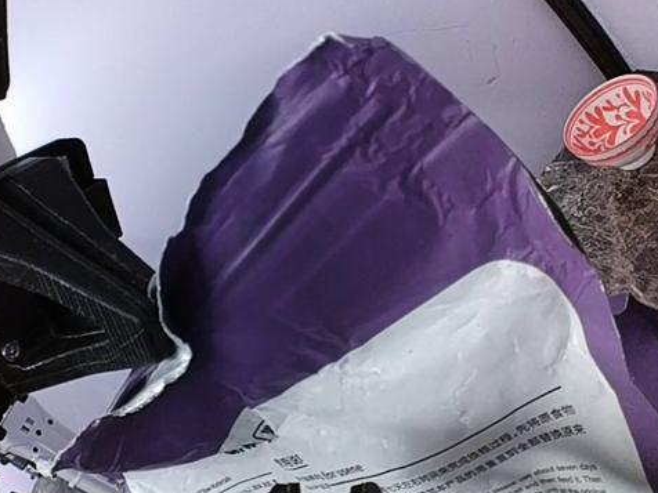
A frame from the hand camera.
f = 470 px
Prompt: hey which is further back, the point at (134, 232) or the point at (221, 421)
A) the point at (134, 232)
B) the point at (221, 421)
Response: A) the point at (134, 232)

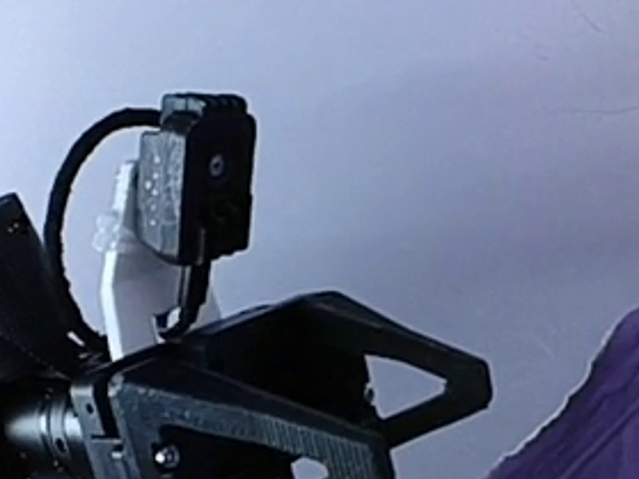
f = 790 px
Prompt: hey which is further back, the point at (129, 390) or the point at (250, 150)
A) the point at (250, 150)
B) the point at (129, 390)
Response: A) the point at (250, 150)

